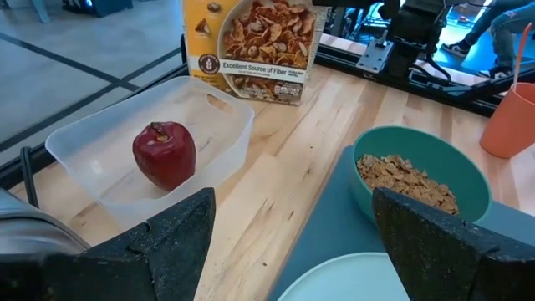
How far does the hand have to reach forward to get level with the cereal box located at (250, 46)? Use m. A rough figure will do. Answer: 0.38m
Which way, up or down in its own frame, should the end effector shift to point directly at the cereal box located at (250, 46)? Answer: up
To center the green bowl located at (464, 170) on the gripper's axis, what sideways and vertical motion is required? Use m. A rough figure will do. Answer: right 0.22m / down 0.07m
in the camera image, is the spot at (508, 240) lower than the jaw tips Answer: yes
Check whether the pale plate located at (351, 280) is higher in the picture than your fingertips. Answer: no
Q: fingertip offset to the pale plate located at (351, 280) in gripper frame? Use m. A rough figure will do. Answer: right 0.07m / down 0.15m / forward 0.11m
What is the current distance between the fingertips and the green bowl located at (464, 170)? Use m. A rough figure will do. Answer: 0.31m
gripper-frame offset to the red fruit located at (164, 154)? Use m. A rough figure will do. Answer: left 0.12m / down 0.04m / forward 0.16m
